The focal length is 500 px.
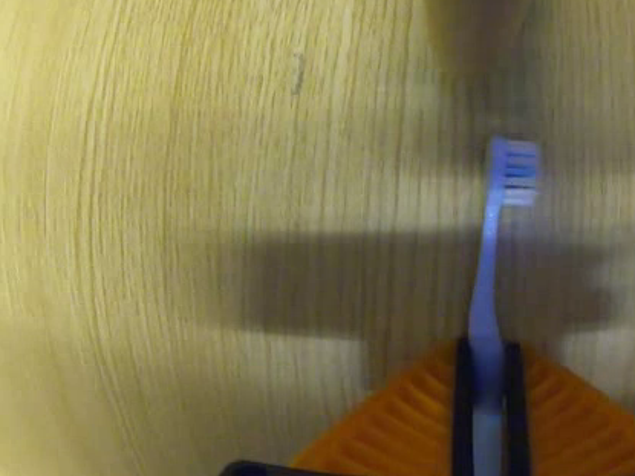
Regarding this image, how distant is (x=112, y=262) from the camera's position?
8.04 inches

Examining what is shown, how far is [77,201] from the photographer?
207mm

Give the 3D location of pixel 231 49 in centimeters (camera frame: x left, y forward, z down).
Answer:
(3.7, 17.4, -7.9)

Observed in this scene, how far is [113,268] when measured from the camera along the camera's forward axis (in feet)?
0.670

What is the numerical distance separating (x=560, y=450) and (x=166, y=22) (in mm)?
213

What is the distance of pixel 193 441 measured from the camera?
208mm

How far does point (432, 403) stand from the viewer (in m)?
0.112

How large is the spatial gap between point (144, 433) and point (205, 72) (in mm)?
194

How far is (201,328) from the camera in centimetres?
19.4

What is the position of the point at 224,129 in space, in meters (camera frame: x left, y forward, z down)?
(0.037, 0.178, -0.044)

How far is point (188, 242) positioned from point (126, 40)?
0.336 feet

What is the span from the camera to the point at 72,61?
0.662 ft

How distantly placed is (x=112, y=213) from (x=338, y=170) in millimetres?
105

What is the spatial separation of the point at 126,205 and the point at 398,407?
5.63 inches

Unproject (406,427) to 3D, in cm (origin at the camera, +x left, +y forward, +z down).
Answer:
(-1.6, 10.1, 4.9)

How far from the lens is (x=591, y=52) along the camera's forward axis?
137 millimetres

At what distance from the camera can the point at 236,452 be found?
20.1 centimetres
